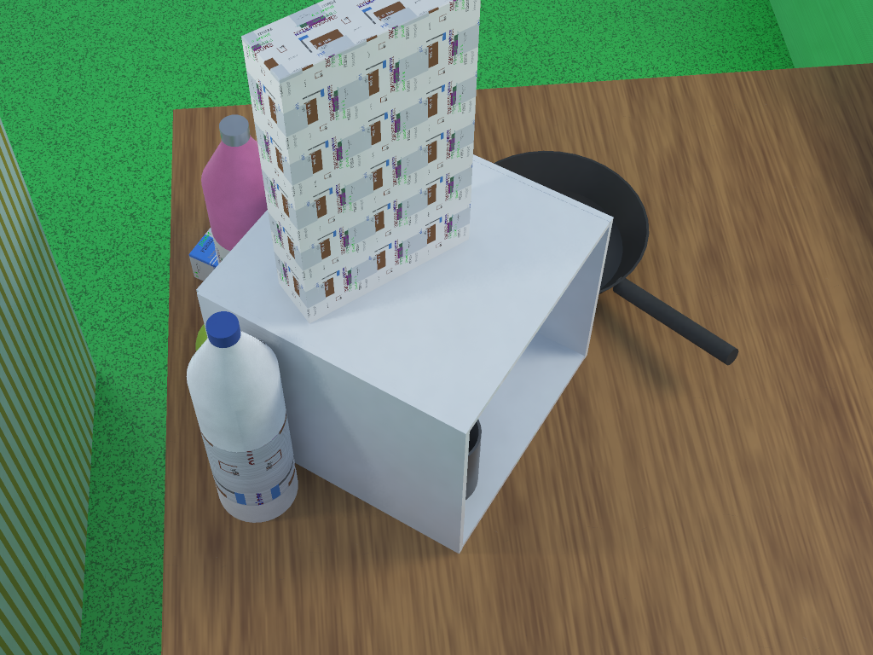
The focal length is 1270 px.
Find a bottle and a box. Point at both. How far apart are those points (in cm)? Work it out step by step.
Bottle: at (243, 420), depth: about 121.1 cm
Box: at (364, 140), depth: about 107.5 cm
Gap in the image plane: about 27.6 cm
Depth gap = 121.1 - 107.5 = 13.6 cm
Straight-line distance = sqrt(gap in the image plane^2 + depth gap^2) = sqrt(27.6^2 + 13.6^2) = 30.8 cm
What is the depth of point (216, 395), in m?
1.187
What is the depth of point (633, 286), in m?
1.513
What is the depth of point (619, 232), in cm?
161.7
